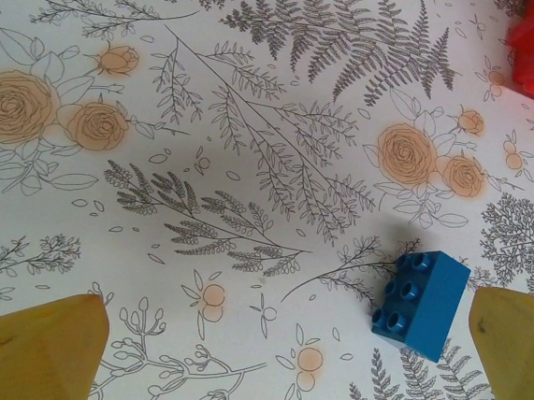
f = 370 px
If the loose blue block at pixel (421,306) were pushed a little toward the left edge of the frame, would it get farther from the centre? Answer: No
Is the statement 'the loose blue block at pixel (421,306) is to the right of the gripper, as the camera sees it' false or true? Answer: True
